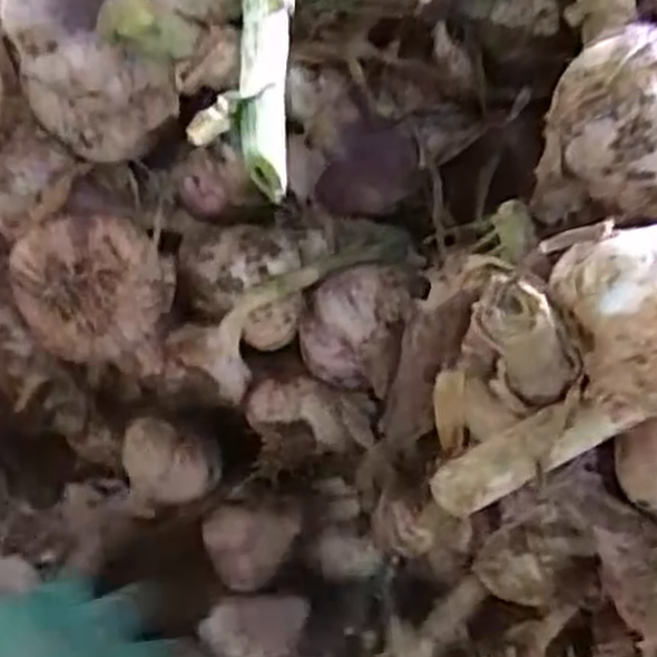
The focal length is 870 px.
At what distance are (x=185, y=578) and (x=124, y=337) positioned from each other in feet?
0.415

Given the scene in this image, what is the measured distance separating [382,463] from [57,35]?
0.189 meters

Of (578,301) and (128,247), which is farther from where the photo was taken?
(128,247)

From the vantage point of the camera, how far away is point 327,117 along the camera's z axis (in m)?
0.304

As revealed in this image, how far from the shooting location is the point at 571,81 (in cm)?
22.5

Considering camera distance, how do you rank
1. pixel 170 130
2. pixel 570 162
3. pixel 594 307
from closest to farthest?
pixel 594 307, pixel 570 162, pixel 170 130

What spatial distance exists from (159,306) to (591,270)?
180 millimetres

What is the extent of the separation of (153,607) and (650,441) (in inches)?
8.21

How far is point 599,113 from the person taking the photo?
0.218 metres

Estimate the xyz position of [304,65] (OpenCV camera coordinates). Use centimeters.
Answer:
(-0.9, -8.7, 30.1)

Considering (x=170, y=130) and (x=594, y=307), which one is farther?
(x=170, y=130)

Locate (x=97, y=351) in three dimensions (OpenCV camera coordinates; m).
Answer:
(-0.088, 0.009, 0.324)

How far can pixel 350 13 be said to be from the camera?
299 millimetres

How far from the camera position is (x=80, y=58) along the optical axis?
0.296 metres

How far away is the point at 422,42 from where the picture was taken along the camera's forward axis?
303 millimetres

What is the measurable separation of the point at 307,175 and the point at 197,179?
43mm

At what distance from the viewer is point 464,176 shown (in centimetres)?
31.0

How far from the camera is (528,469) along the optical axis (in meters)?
0.228

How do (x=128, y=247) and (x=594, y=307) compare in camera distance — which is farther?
(x=128, y=247)

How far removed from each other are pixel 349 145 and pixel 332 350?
72 millimetres

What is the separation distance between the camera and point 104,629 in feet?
1.089

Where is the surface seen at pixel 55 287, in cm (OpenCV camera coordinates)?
(-9.8, -1.4, 30.5)

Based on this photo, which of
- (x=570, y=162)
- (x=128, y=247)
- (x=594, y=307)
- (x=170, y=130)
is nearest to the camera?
(x=594, y=307)
